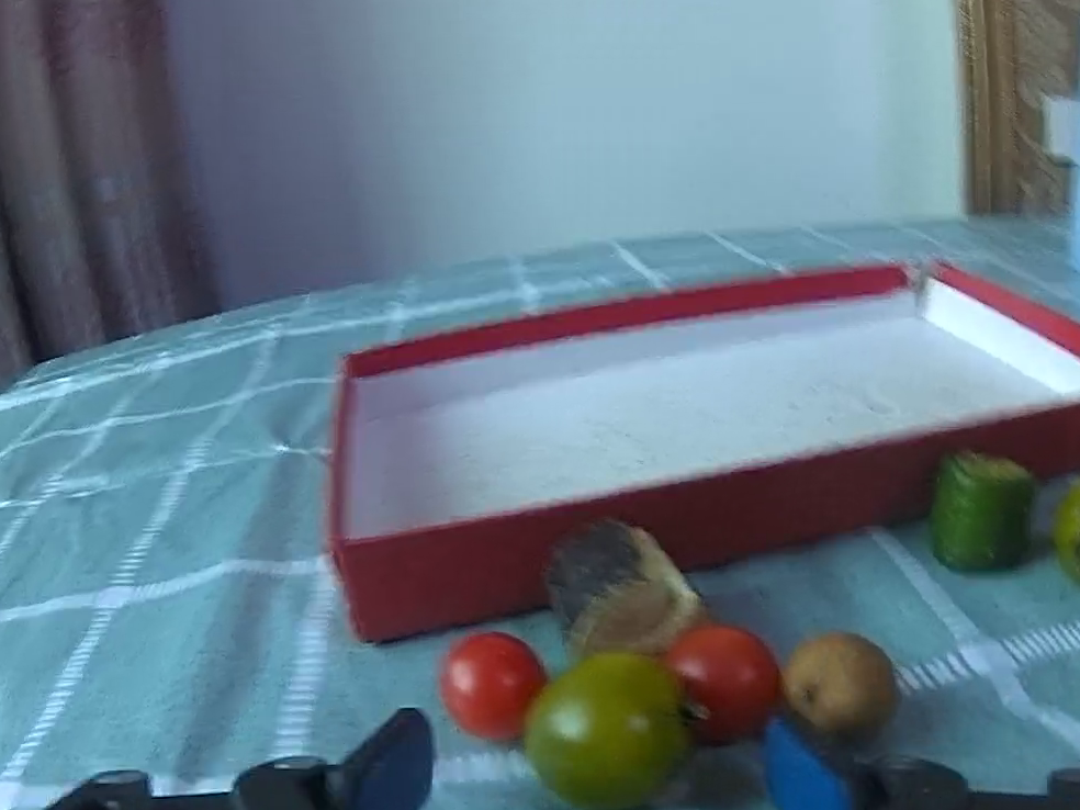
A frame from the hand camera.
**Which way does the red box at (768,413) need to move, left or right, to be horizontally centred in the photo?**
left

**which direction in depth does the red box at (768,413) travel to get to the green tomato at (604,740): farther from the camera or closer to it?**
closer

**which direction does the red box at (768,413) need to be dragged to reach the green tomato at (604,740), right or left?**
left

**If someone slid the green tomato at (604,740) over to the red box at (768,413), would it travel up or down in the frame?**
up

